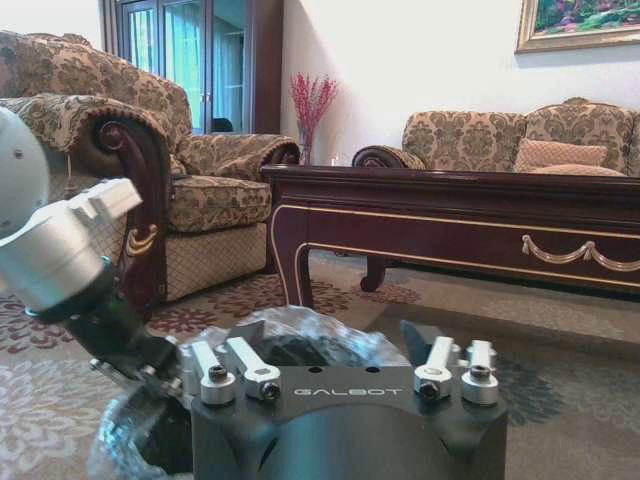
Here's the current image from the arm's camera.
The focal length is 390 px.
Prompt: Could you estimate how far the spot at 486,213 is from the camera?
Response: Around 2.7 ft.

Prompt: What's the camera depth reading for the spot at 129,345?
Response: Around 1.1 ft.

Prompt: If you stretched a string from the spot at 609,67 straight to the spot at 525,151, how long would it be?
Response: Around 2.6 ft.

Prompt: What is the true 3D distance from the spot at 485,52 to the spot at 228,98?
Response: Around 6.5 ft.

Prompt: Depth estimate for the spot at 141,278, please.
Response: Around 3.9 ft.

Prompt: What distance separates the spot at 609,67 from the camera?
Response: Around 7.9 ft.

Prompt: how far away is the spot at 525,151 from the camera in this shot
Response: Around 7.6 ft.

